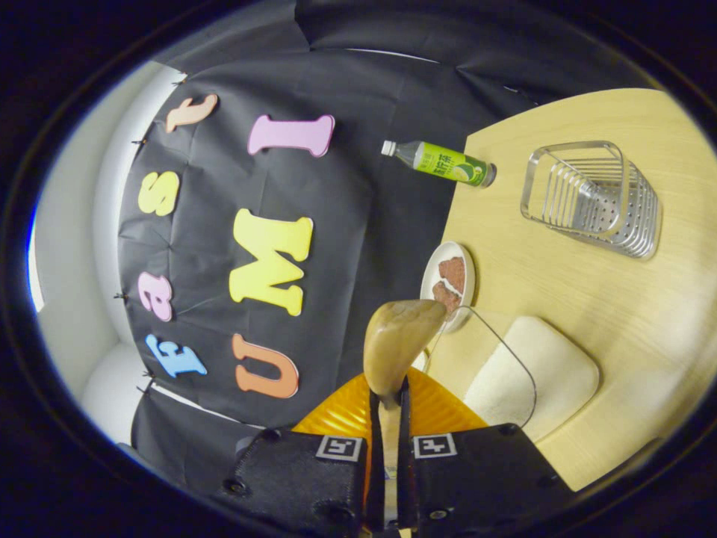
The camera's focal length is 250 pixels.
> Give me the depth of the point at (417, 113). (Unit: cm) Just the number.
59
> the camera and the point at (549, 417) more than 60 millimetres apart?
Yes.
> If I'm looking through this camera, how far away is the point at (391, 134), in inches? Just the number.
25
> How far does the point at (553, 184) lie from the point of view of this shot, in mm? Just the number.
220
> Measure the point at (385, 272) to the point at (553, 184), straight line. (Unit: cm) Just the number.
61
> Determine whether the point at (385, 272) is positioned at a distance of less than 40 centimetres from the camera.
No.
